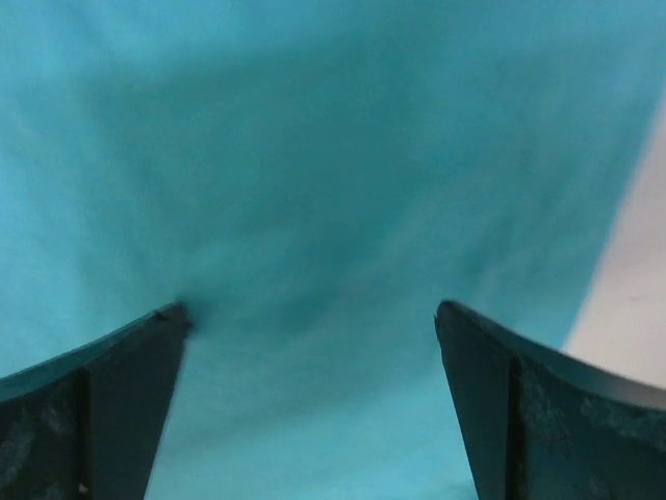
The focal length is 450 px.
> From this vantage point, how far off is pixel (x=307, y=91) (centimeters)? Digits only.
12.1
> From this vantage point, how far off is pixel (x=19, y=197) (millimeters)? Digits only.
117
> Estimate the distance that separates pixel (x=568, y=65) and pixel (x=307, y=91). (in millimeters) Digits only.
79
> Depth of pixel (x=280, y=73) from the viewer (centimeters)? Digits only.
11.7
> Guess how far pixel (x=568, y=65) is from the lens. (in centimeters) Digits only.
13.6
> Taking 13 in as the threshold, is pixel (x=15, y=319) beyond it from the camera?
nope
